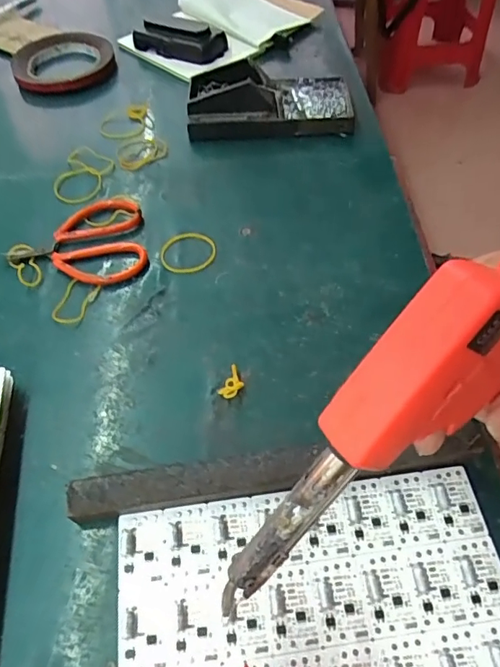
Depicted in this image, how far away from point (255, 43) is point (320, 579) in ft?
1.884

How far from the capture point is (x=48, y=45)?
61.1 centimetres

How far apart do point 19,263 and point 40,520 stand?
8.48 inches

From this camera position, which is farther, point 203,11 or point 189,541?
point 203,11

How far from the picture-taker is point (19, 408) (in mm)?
331

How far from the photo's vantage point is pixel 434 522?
0.276 meters

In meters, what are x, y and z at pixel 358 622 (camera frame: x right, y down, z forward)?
(0.055, 0.148, 0.249)

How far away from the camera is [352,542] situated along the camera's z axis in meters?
0.271

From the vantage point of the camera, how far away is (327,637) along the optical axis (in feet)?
0.805

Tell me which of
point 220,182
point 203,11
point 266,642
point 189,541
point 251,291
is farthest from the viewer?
point 203,11

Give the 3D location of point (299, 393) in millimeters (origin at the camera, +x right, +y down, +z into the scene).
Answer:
(33, 40, 328)

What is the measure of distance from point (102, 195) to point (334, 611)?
0.384 metres

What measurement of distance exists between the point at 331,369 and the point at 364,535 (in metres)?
0.107

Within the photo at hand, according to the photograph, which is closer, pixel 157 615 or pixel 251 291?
pixel 157 615

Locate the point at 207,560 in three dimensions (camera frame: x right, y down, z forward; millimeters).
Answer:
(-23, 124, 267)

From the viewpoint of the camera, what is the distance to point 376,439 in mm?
177

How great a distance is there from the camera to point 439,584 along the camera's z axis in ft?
0.845

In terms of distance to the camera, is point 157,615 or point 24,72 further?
point 24,72

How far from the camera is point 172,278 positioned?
1.283ft

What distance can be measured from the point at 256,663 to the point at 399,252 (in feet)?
0.986

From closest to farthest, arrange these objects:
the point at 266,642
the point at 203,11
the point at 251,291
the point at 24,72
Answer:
the point at 266,642 < the point at 251,291 < the point at 24,72 < the point at 203,11

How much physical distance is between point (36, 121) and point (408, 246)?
429 millimetres

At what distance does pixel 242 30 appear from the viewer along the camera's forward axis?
0.614m
